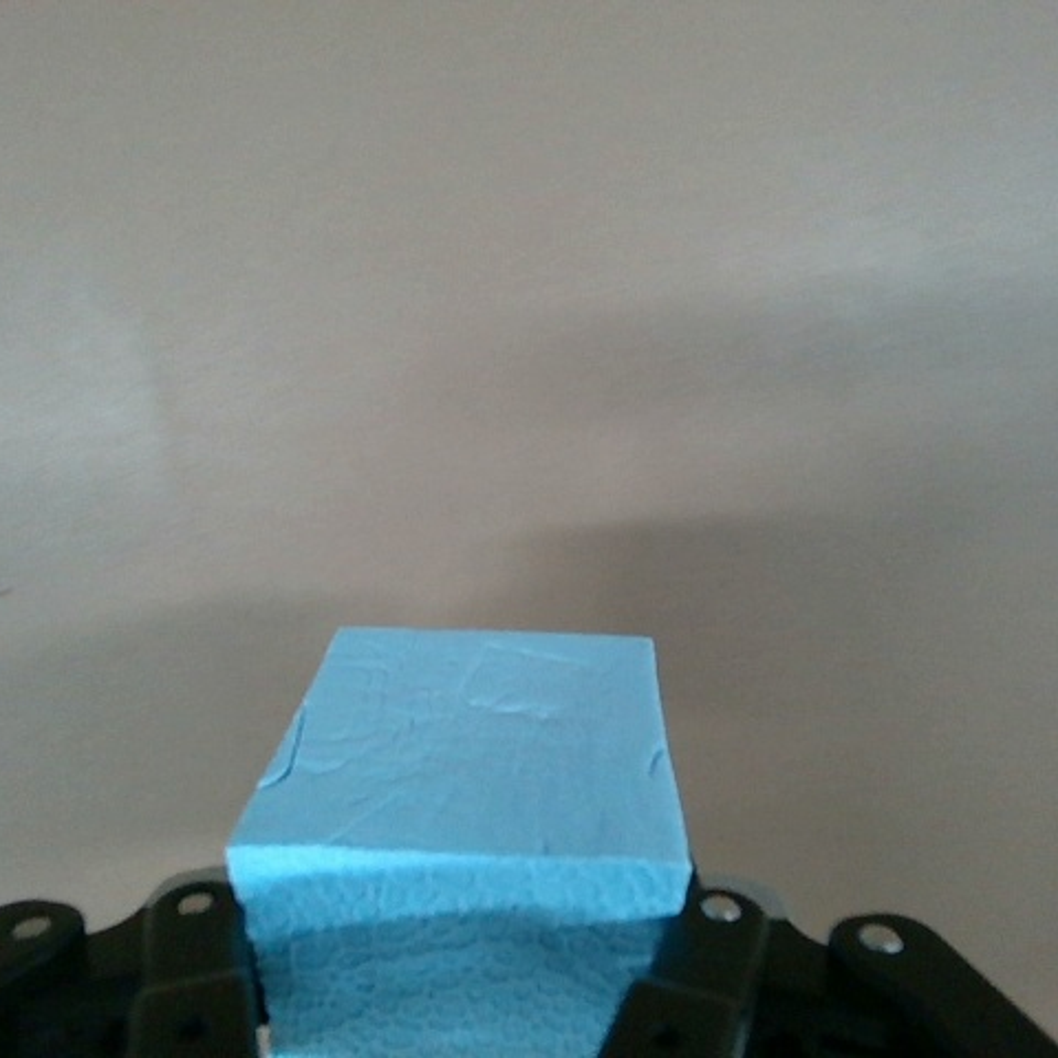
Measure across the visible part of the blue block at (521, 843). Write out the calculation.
Real size ≈ 6.1 cm
Endpoints: (230, 843), (686, 843)
Apparent size = 686 - 230 = 456 px
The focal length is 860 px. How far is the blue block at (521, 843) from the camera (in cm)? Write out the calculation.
Distance from the camera = focal length · real size / apparent size = 860 · 6.1 / 456 = 11.5 cm
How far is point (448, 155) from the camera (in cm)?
25.3
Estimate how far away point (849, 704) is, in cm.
29.2
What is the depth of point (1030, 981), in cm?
31.6
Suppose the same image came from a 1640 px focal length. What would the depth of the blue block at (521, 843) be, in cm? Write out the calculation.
Distance from the camera = focal length · real size / apparent size = 1640 · 6.1 / 456 = 21.9 cm
